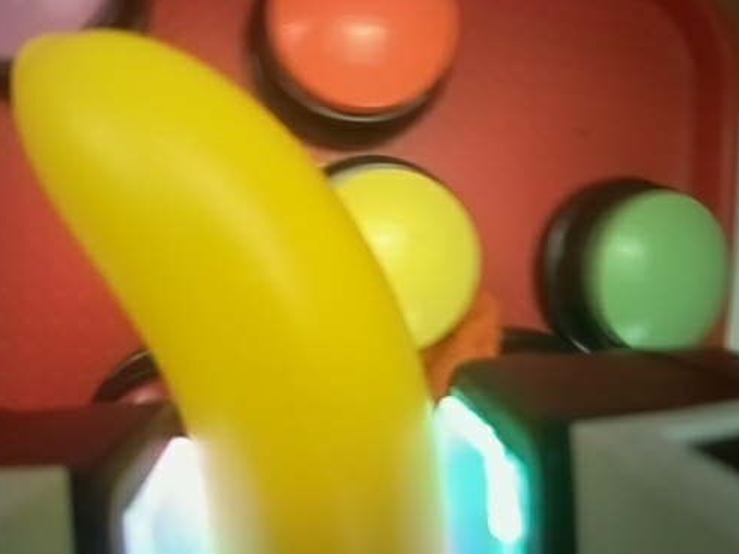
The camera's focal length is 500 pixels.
estimated depth of point (x=532, y=131):
9.1 in
depth at point (x=524, y=21):
9.0 in
camera-to-point (x=559, y=158) distance:
9.3 in
closest to lens, point (x=41, y=313) or point (x=611, y=176):
point (x=41, y=313)
point (x=507, y=279) range from camera:
9.2 in
lens-to-point (x=402, y=211) distance:
7.2 in
